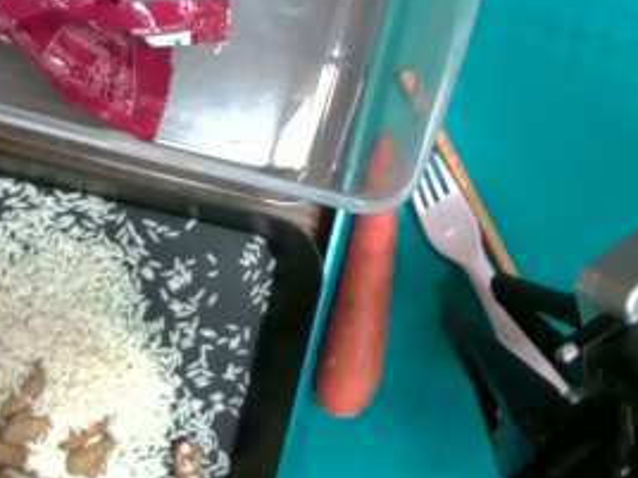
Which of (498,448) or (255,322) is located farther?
(255,322)

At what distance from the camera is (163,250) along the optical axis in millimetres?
341

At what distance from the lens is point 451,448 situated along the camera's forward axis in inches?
15.54

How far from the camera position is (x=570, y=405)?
0.28m

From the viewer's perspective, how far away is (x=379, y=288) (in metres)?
0.35

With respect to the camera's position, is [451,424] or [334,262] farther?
[451,424]

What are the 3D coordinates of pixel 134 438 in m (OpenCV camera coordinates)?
(-0.083, 0.090, 0.340)

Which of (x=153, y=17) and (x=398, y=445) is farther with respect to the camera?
(x=398, y=445)

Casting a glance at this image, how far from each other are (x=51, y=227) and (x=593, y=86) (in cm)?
27.6

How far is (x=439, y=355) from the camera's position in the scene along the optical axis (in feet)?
1.27

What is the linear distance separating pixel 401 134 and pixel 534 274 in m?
0.15

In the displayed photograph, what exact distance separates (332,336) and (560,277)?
5.35 inches

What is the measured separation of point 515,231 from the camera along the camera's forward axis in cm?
39.6

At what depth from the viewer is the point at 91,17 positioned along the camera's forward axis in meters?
0.28

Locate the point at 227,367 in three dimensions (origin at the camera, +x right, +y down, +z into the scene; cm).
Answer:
(-4.2, 6.0, 35.5)

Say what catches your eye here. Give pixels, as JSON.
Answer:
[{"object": "clear tub", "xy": [296, 91]}]

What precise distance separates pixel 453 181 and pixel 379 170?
0.08 m

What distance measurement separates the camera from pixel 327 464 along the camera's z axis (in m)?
0.37
